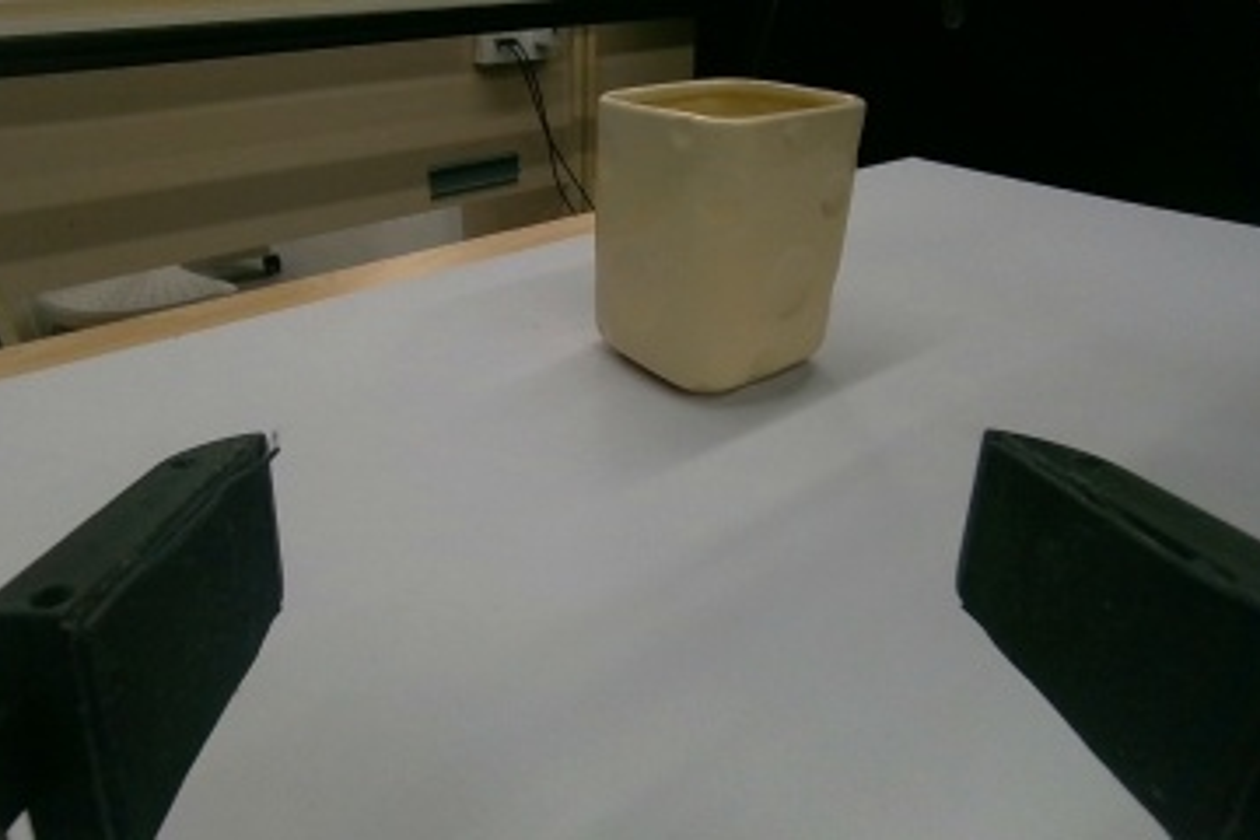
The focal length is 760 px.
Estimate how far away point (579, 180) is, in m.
1.708
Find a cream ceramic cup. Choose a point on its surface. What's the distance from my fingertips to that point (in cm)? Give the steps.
Where the fingertips would meet: at (601, 470), depth ≈ 11.4 cm
Cream ceramic cup: at (722, 148), depth ≈ 25.7 cm
Ahead = object depth - fingertip depth = 25.7 - 11.4 = 14.3 cm
Right of the fingertips ≈ 5.3 cm
Down from the fingertips ≈ -10.0 cm
Straight-line distance = sqrt(ahead^2 + right^2 + down^2) = sqrt(14.3^2 + 5.3^2 + (-10.0)^2) = 18.2 cm
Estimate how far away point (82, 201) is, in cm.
122.9
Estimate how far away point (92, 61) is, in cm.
89.1
